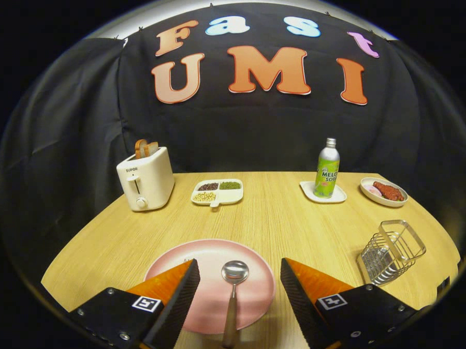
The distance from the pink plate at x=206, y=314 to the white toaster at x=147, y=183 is 38.6 centimetres.
